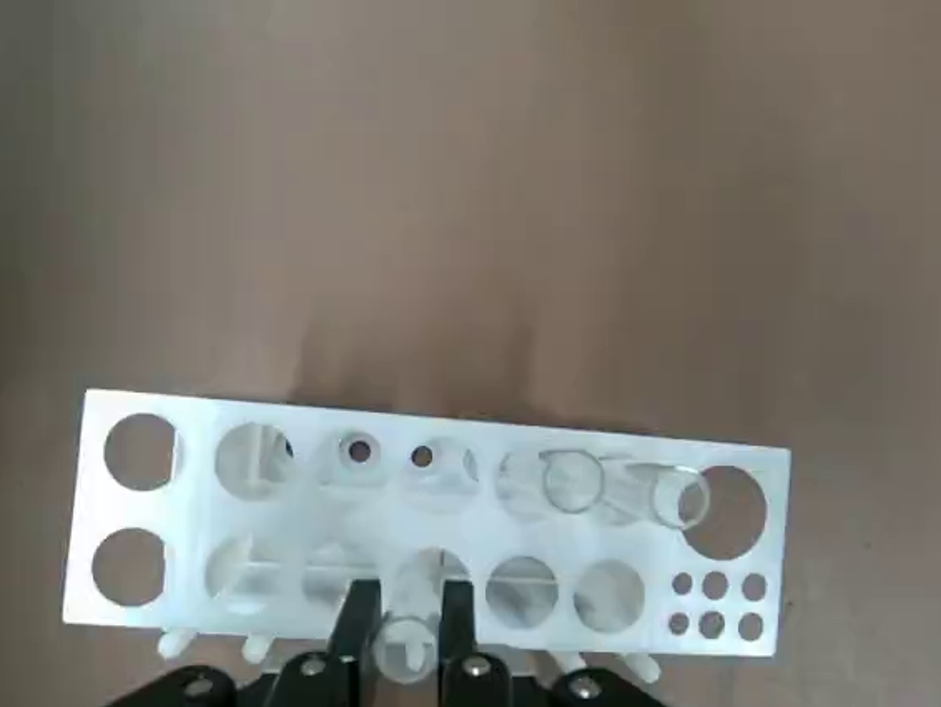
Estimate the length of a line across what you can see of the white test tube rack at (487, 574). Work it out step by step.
Real span: about 22.1 cm
Edge pixels: (72, 518), (780, 574)
Apparent span = sqrt((780 - 72)^2 + (574 - 518)^2) = 710 px
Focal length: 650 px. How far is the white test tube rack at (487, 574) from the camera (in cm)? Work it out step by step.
Depth = focal length * real span / apparent span = 650 * 22.1 / 710 = 20.2 cm
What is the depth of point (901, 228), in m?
0.314
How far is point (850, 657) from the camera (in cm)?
30.5
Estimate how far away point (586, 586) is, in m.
0.204
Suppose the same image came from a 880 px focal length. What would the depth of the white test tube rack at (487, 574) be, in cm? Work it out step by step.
Depth = focal length * real span / apparent span = 880 * 22.1 / 710 = 27.4 cm
